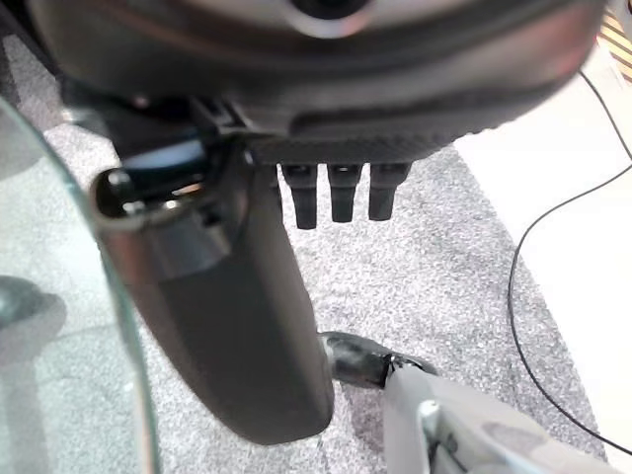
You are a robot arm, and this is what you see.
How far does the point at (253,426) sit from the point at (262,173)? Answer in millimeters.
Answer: around 70 mm
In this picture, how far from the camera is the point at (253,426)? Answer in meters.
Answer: around 0.084 m
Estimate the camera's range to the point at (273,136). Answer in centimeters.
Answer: around 5.9 cm
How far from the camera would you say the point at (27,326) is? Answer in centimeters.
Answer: around 52.1 cm
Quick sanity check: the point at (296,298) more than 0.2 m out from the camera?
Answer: no
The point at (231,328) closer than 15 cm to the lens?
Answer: yes
